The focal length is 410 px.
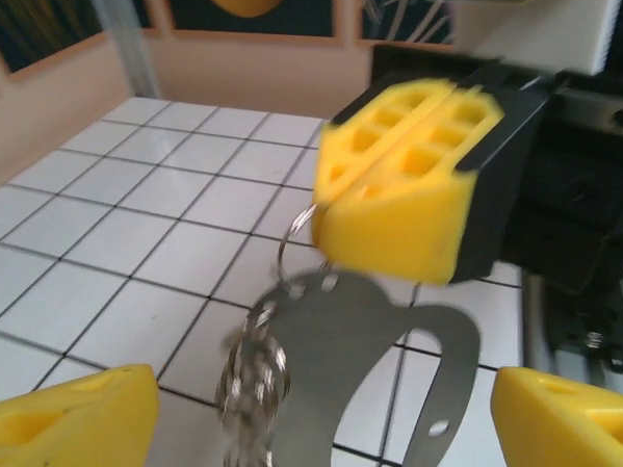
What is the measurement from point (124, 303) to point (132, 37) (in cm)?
58.4

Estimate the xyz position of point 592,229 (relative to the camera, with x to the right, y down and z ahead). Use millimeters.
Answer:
(91, -1, 131)

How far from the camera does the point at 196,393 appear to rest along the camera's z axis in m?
0.348

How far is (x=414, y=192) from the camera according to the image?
9.7cm

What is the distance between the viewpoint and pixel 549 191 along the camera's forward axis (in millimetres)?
137

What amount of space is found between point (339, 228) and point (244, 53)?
721 millimetres

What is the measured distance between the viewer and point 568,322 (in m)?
0.363

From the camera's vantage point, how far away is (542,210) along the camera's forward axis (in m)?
0.141

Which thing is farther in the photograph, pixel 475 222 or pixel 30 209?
pixel 30 209

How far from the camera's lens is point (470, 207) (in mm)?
102

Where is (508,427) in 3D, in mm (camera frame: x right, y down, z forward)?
(42, 42, 87)

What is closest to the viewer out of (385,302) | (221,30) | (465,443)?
(385,302)

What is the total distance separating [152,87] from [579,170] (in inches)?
34.29

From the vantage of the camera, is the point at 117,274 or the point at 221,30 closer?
the point at 117,274

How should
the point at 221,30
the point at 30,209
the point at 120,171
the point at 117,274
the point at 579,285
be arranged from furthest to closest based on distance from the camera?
the point at 221,30
the point at 120,171
the point at 30,209
the point at 117,274
the point at 579,285

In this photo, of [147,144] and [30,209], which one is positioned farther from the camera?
[147,144]

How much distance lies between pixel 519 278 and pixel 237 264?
11.74 inches

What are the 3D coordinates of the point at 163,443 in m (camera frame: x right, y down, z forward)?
(-0.115, 0.164, 0.320)

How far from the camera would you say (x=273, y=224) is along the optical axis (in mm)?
503

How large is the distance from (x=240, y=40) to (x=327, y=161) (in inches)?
27.61

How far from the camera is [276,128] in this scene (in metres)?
0.676

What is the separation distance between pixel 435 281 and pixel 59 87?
782mm

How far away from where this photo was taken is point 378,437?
0.313 meters
